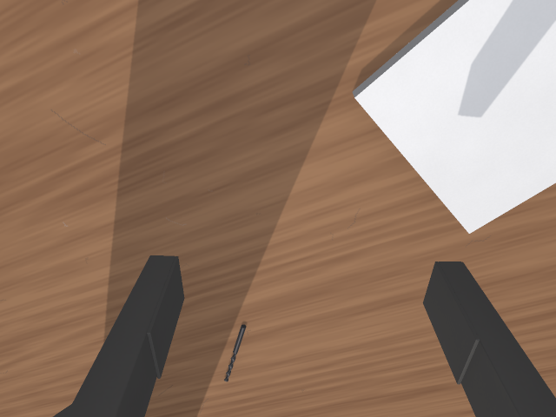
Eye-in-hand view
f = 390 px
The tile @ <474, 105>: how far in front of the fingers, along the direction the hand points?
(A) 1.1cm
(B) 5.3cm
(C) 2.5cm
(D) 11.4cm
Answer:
(B)
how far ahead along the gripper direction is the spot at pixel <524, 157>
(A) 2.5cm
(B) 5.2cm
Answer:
(B)
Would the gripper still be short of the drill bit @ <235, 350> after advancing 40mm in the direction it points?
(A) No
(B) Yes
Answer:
(B)
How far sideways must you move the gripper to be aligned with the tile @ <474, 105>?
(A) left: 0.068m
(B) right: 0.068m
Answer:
(B)
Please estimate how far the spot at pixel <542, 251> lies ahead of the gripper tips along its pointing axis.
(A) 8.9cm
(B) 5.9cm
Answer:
(B)
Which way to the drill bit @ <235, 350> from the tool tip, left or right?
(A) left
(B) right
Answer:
(A)
